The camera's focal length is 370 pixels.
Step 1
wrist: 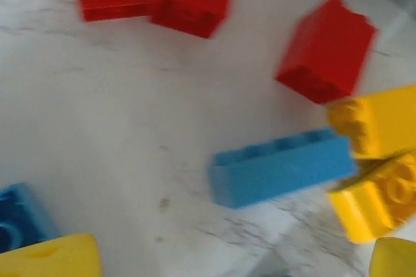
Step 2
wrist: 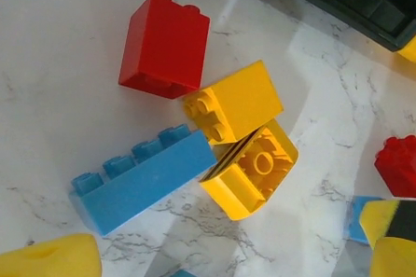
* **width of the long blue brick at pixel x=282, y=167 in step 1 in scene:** 0.024 meters.
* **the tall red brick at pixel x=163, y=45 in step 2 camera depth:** 0.170 meters.
